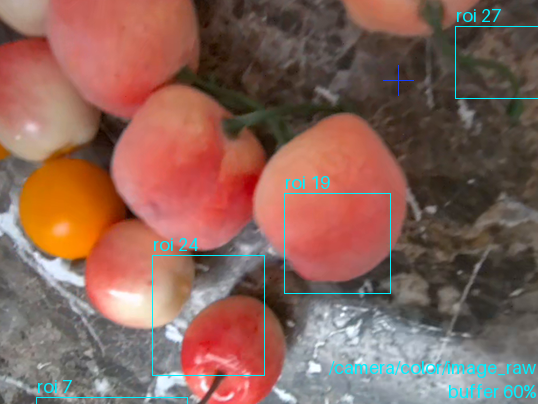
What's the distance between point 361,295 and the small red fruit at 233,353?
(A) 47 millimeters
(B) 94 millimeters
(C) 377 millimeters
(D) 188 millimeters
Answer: (A) 47 millimeters
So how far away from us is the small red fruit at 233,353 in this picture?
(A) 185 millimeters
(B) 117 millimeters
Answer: (B) 117 millimeters
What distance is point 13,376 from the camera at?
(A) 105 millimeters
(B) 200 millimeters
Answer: (B) 200 millimeters
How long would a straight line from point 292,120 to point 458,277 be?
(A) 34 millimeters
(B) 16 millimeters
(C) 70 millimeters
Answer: (C) 70 millimeters
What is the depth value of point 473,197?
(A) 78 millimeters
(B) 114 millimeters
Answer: (B) 114 millimeters
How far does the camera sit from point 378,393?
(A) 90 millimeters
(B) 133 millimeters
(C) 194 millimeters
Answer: (B) 133 millimeters
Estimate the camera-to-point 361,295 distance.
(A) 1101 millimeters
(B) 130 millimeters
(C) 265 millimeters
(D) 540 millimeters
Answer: (B) 130 millimeters
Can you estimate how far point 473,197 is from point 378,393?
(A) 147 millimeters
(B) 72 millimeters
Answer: (B) 72 millimeters
